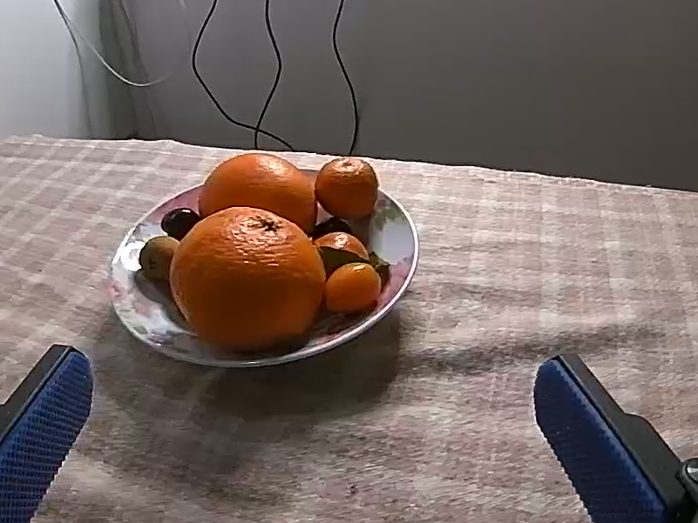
### If the camera swivels sideways, in which direction, right or left, does the white floral plate seen at (148, 313) get centred before it is lost?
left

### In photo terms, if a rope tied to the white floral plate seen at (148, 313) is pulled rightwards, does the white floral plate seen at (148, 313) move away from the centre or toward the centre?
toward the centre

